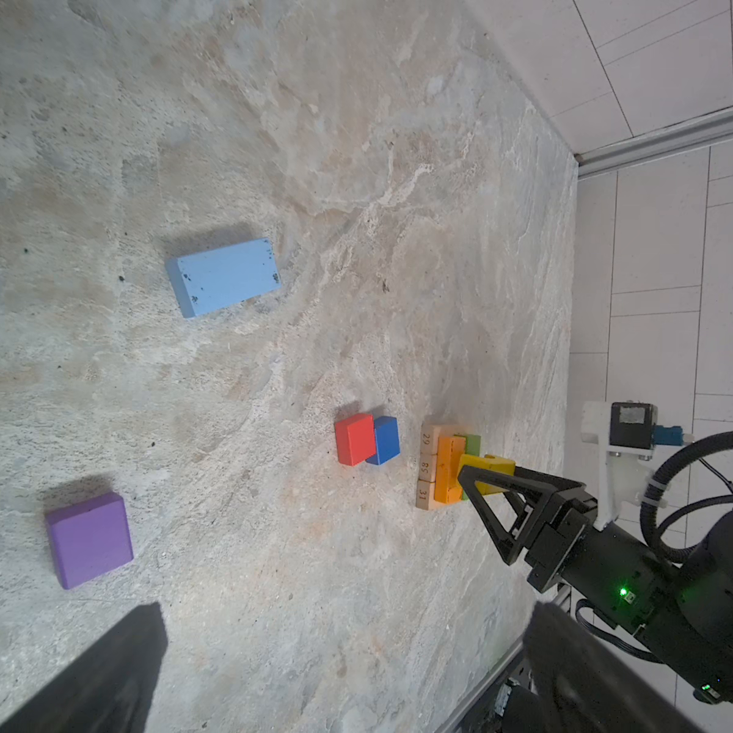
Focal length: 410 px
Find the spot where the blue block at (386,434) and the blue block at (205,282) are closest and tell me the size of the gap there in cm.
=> 13.4 cm
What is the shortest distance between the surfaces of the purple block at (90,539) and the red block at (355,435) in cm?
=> 15.0 cm
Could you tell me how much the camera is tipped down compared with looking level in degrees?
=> 41°
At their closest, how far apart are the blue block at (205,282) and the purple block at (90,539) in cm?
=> 8.8 cm
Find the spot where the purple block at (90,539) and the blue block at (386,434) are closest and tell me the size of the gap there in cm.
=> 18.4 cm
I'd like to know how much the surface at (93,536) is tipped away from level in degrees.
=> 2°
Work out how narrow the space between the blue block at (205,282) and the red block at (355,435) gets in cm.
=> 10.6 cm
